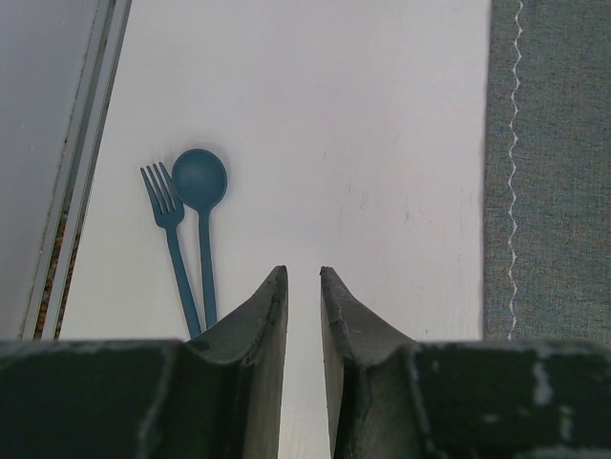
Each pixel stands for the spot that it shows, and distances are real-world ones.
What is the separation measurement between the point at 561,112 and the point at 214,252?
28.8 centimetres

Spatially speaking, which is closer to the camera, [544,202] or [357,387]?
[357,387]

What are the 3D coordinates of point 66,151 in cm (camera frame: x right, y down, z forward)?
(-23.1, -7.5, 35.2)

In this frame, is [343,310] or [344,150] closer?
[343,310]

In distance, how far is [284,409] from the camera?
262 mm

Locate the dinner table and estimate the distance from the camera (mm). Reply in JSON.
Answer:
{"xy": [362, 144], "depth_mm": 288}

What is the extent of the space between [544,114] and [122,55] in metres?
0.347

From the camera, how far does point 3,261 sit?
11.91 inches

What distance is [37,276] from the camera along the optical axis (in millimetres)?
336

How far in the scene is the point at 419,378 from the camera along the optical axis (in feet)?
0.104

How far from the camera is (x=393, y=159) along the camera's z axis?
28.5cm

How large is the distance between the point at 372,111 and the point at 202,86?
0.460 ft

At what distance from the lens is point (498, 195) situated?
0.903 ft

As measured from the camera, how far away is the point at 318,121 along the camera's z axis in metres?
0.294

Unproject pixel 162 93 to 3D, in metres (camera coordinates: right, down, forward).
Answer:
(-0.120, -0.113, 0.305)

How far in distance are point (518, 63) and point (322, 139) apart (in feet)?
0.549

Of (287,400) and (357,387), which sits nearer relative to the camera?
(357,387)

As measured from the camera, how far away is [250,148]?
29.3cm
